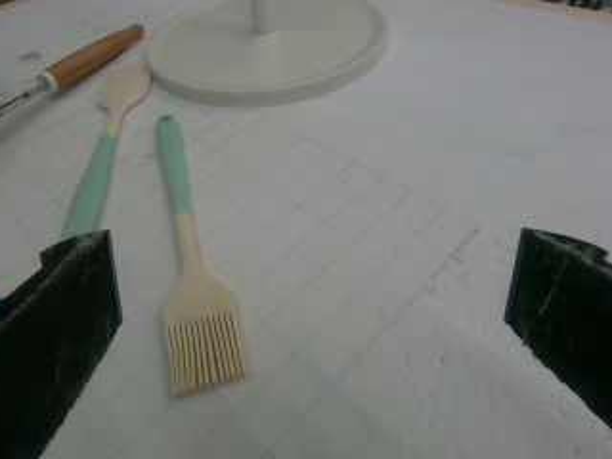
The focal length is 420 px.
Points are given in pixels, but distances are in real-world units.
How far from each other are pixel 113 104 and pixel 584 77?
0.335 m

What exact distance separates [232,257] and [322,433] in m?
0.092

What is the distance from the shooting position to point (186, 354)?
16.5 centimetres

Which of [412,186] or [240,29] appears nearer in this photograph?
[412,186]

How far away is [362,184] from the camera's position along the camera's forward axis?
23.7 cm

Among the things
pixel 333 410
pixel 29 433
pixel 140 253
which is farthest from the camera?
pixel 140 253

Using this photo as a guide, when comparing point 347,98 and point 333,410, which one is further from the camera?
point 347,98

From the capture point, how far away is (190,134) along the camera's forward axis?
27.8 centimetres

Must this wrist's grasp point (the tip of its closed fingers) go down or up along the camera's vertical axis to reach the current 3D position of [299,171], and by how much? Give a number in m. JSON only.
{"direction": "up", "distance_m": 0.041}

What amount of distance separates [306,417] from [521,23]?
363 millimetres

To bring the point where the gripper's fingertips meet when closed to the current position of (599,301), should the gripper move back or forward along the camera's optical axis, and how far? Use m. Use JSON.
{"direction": "back", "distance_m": 0.040}

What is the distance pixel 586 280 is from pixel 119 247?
7.91 inches

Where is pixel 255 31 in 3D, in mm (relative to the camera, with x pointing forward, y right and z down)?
(354, -44, -171)

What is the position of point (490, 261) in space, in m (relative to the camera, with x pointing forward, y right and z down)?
(0.199, 0.084, 0.014)

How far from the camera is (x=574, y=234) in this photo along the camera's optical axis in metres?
0.208

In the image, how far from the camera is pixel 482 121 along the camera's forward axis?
0.892ft

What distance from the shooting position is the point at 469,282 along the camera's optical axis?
19.2 cm

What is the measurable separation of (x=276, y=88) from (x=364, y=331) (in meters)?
0.188

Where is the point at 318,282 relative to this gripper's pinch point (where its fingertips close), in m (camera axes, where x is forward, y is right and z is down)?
(0.082, 0.007, 0.018)

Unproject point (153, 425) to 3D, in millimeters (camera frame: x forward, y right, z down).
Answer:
(153, -58, 75)

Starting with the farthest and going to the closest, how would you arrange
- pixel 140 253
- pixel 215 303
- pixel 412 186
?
pixel 412 186 > pixel 140 253 > pixel 215 303

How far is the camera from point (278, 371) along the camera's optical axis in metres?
0.166

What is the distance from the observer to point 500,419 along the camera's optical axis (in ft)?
0.501

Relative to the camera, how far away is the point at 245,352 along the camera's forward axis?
17.1 cm

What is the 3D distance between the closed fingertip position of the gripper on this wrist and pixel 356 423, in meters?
0.078

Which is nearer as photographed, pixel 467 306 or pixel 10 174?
pixel 467 306

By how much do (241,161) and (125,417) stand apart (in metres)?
0.156
